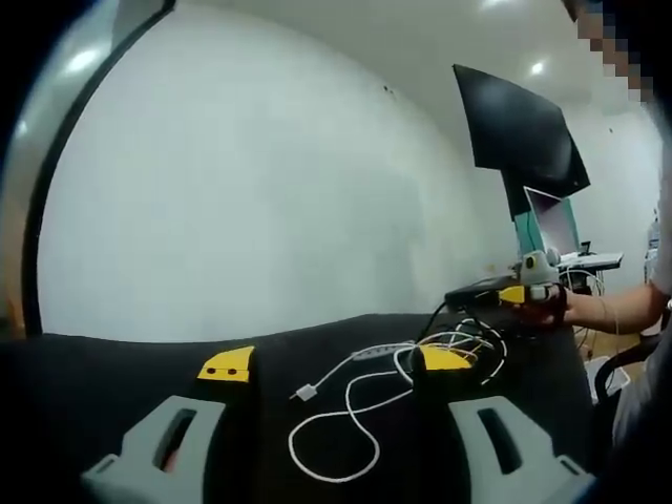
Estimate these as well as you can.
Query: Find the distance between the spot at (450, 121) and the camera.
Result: Somewhere near 1.879 m.
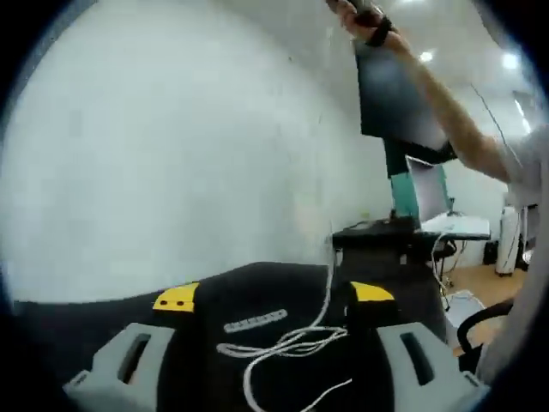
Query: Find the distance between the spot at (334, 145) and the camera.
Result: Somewhere near 1.626 m.
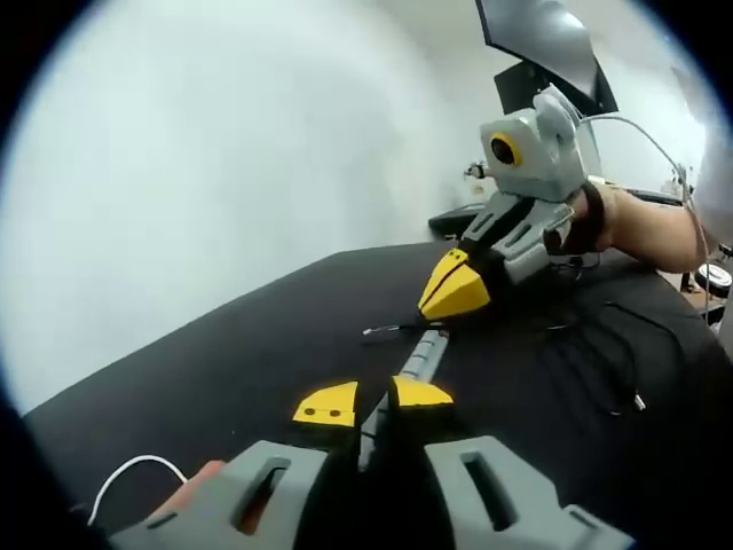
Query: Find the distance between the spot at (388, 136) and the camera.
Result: Somewhere near 0.937 m.
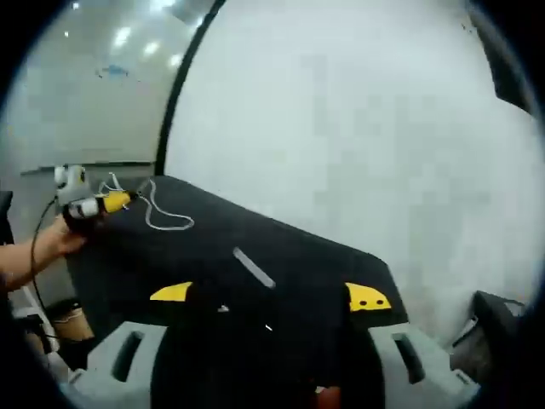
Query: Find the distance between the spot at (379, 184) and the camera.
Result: Somewhere near 0.571 m.
